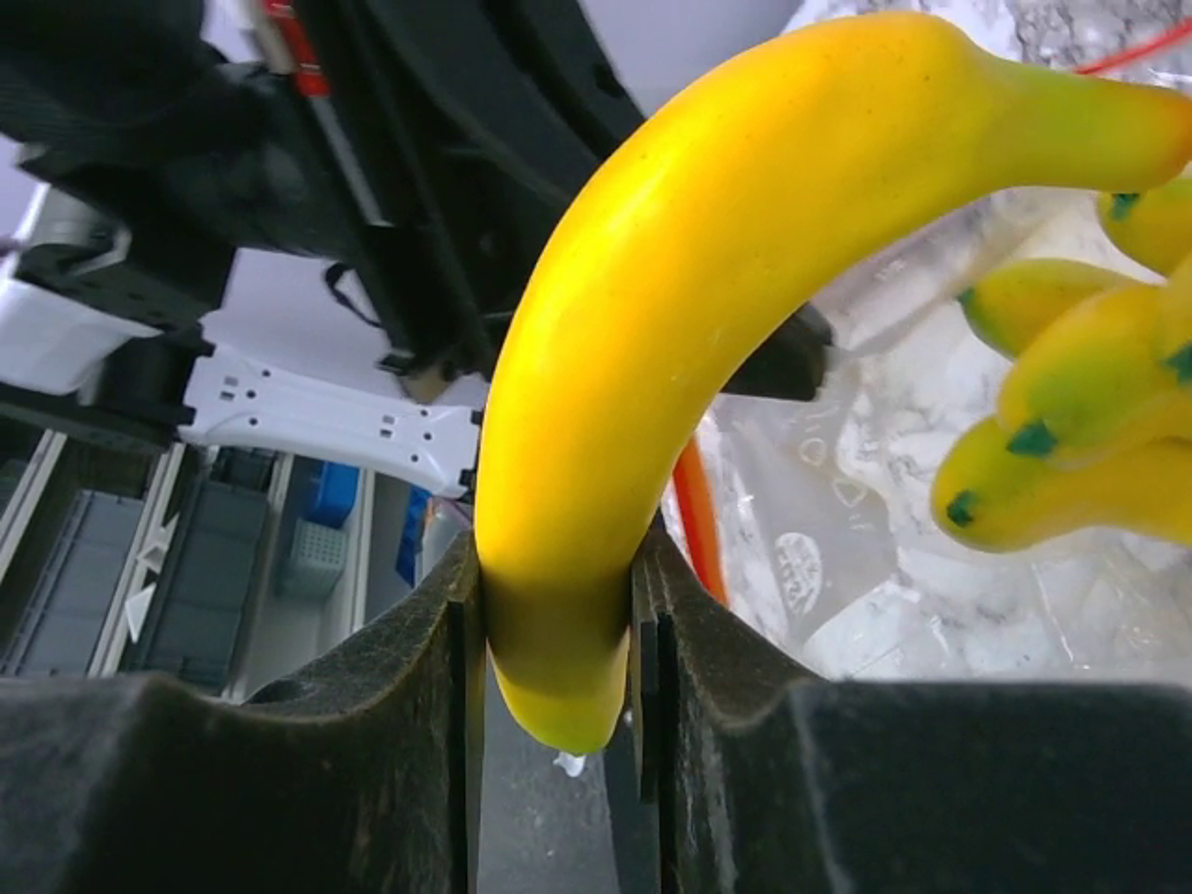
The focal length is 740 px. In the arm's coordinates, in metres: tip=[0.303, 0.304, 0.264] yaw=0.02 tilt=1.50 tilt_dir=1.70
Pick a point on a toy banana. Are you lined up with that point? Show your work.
Toy banana: pixel (801, 157)
Going straight down, the gripper lands at: (1158, 688)
Error right in the picture ≈ 0.085 m (measured in the arm's xy plane; from this camera angle, the point appears left of the landing spot)
Error up in the picture ≈ 0.011 m
Picture right, in the arm's axes = (cos(yaw), sin(yaw)) = (cos(0.02), sin(0.02)) = (1.000, 0.020)
Picture up, in the arm's axes = (-sin(yaw), cos(yaw)) = (-0.020, 1.000)
Move = error right * picture right + error up * picture up = 0.085 * (1.000, 0.020) + 0.011 * (-0.020, 1.000) = (0.085, 0.013) m
New position = tip + move = (0.303, 0.304) + (0.085, 0.013) = (0.388, 0.317) m
Distance to move = sqrt(0.085^2 + 0.013^2) = 0.086 m
Lined up (within 0.02 m)? 0.086 >= 0.02, so no
